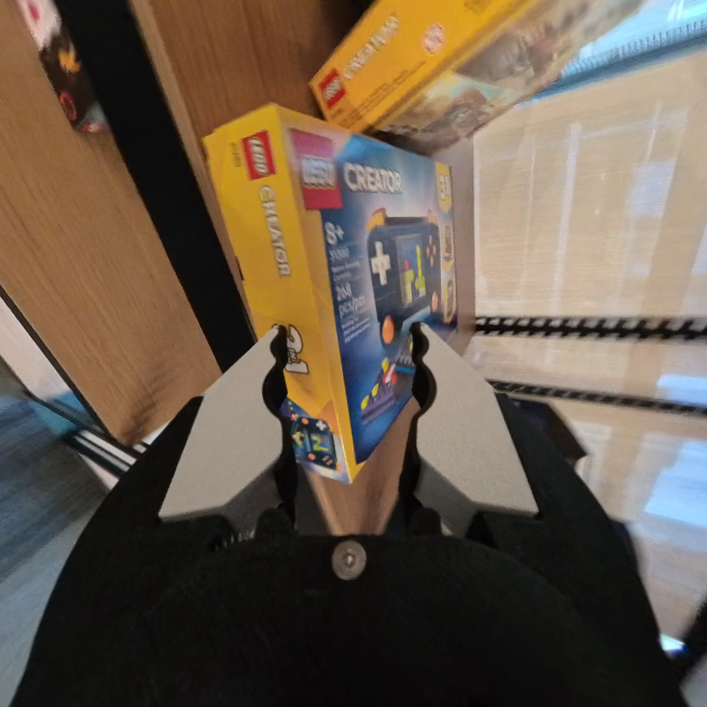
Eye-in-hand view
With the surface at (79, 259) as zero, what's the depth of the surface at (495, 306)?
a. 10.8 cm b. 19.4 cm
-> b
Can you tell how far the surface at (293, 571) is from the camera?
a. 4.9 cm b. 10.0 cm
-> a
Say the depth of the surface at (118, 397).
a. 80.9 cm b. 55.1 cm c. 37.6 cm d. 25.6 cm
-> b
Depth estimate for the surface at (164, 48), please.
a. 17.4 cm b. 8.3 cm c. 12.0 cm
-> c
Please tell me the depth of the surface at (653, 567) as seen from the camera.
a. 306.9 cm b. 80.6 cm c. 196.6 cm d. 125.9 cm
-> b
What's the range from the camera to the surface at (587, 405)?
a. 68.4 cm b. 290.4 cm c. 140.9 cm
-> a
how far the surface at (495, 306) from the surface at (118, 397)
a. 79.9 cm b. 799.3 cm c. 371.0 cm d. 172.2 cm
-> a
